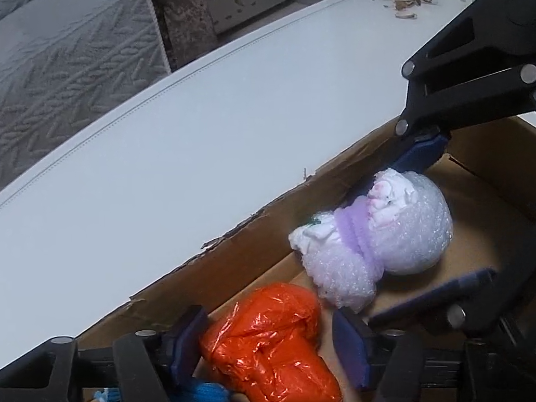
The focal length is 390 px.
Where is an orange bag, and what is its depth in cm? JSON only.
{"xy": [263, 345], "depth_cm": 13.6}
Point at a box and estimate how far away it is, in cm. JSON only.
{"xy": [497, 176], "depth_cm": 19.1}
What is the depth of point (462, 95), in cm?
12.2
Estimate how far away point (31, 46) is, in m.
0.716
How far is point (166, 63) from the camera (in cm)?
98.3
